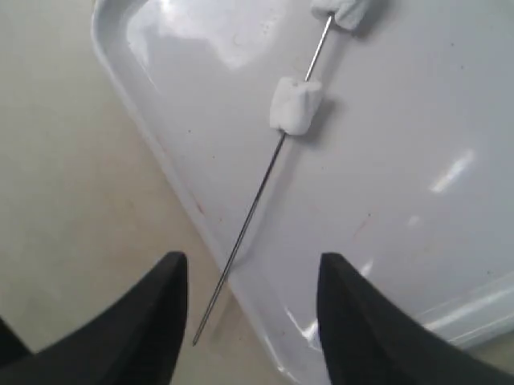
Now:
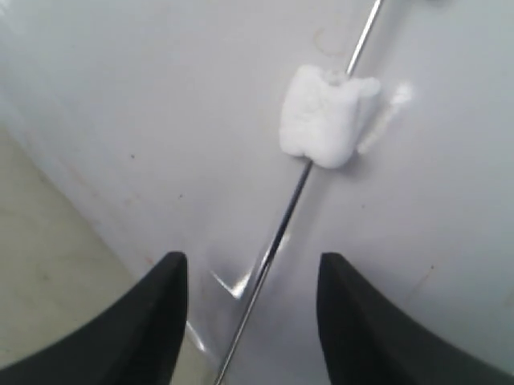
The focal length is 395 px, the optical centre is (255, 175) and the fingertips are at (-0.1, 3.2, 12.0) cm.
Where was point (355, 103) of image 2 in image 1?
[304, 94]
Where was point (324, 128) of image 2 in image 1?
[289, 110]
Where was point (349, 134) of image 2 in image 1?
[303, 112]
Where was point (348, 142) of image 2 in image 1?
[303, 117]
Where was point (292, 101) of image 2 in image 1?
[275, 98]
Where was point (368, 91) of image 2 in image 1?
[312, 88]
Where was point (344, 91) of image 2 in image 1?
[299, 88]
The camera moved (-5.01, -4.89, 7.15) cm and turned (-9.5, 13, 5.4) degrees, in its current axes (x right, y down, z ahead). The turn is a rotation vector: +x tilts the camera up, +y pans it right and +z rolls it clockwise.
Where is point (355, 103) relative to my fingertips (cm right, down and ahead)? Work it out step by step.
In image 1: (304, 94)
Lens distortion: small
Without the rotation = (304, 94) rotated by (9.5, -13, -5.4) degrees = (203, 22)
Disparity in x = 203 - 355 = -152 px
Pixels from centre = 203 - 255 = -52 px
Depth = (focal length * move right - pixels from centre * move ahead) / disparity = (395 * (-5.01) - (-52) * 7.15) / (-152) = (-1978.95 - (-371.8)) / (-152) = -1607.15 / (-152) = 10.6 cm
Right of the camera = (x - centre x) * depth / focal length = (355 - 255) * 10.6 / 395 = 2.7 cm
Down from the camera = (y - centre y) * depth / focal length = (103 - 175) * 10.6 / 395 = -1.9 cm
Offset = (right, down, depth) - fingertips = (2.7, -1.9, 10.6) - (-0.1, 3.2, 12.0) = (2.8, -5.1, -1.4) cm
Is that point where the fingertips would close? no
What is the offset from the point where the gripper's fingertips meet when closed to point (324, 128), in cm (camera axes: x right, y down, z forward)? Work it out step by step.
In image 1: (289, 110)
Lens distortion: small
Without the rotation = (289, 110) rotated by (9.5, -13, -5.4) degrees = (189, 40)
Disparity in x = 189 - 324 = -135 px
Pixels from centre = 189 - 255 = -66 px
Depth = (focal length * move right - pixels from centre * move ahead) / disparity = (395 * (-5.01) - (-66) * 7.15) / (-135) = (-1978.95 - (-471.9)) / (-135) = -1507.05 / (-135) = 11.2 cm
Right of the camera = (x - centre x) * depth / focal length = (324 - 255) * 11.2 / 395 = 2.0 cm
Down from the camera = (y - centre y) * depth / focal length = (128 - 175) * 11.2 / 395 = -1.3 cm
Offset = (right, down, depth) - fingertips = (2.0, -1.3, 11.2) - (-0.1, 3.2, 12.0) = (2.1, -4.5, -0.8) cm
Is that point where the fingertips would close? no
